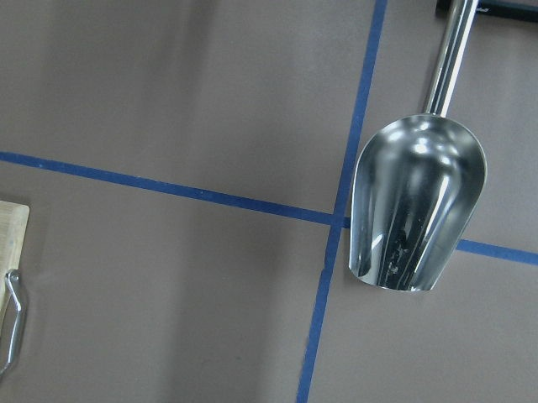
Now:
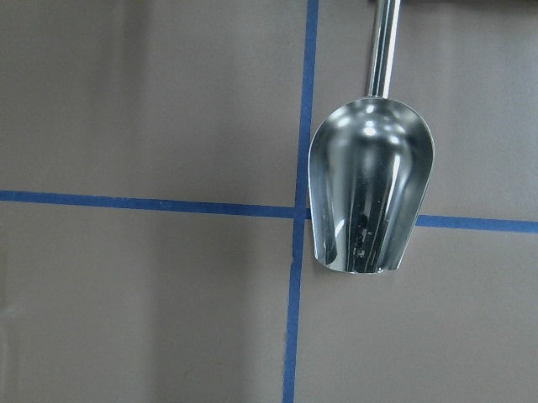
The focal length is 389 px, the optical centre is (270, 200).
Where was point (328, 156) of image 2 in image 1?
[375, 168]
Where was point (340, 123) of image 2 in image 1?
[392, 137]
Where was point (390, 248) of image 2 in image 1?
[426, 268]
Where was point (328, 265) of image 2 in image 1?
[360, 277]
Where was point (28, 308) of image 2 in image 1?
[61, 276]
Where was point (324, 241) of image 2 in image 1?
[360, 252]
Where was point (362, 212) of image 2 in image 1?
[402, 229]
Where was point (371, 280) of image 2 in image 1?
[400, 298]
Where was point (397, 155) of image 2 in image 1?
[445, 176]
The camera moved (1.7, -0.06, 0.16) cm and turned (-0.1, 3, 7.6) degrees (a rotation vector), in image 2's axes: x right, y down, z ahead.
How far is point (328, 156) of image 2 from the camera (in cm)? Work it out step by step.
In image 1: (375, 168)
Lens distortion: small
With the camera's turn undone = (375, 168) rotated by (0.1, -3, -7.6) degrees = (348, 156)
Shift in x = 348 - 328 = 20 px
Pixels from centre = 348 - 270 = 78 px
Depth = (focal length × move right - pixels from centre × move ahead) / shift = (389 × 1.7 - 78 × 0.16) / 20 = (661.3 - 12.48) / 20 = 648.82 / 20 = 32.4 cm
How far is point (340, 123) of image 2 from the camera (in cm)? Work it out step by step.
In image 1: (392, 137)
Lens distortion: small
With the camera's turn undone = (392, 137) rotated by (0.1, -3, -7.6) degrees = (361, 123)
Shift in x = 361 - 340 = 21 px
Pixels from centre = 361 - 270 = 91 px
Depth = (focal length × move right - pixels from centre × move ahead) / shift = (389 × 1.7 - 91 × 0.16) / 21 = (661.3 - 14.56) / 21 = 646.74 / 21 = 30.8 cm
